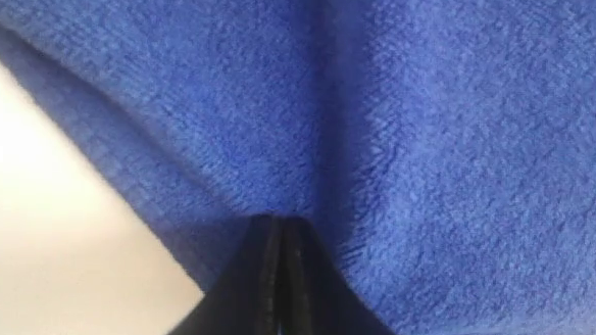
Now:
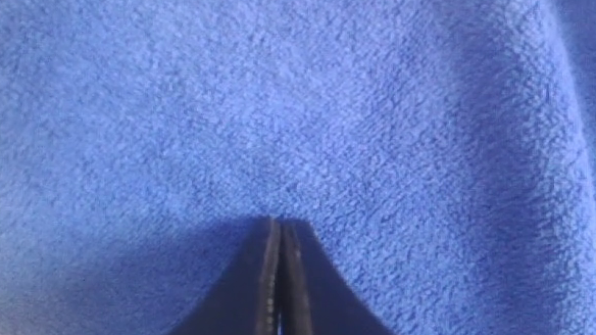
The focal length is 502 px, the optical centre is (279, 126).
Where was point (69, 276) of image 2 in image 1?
out of view
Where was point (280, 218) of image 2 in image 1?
moved
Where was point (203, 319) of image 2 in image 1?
on the gripper
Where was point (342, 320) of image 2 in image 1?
on the gripper
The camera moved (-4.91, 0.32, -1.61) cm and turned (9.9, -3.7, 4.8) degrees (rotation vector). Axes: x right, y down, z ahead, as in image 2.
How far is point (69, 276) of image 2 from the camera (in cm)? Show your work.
In image 1: out of view, so can't triangulate
Estimated depth ≈ 11.7 cm
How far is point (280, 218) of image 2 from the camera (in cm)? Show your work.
In image 1: it moved, so can't triangulate
Estimated depth ≈ 11.4 cm
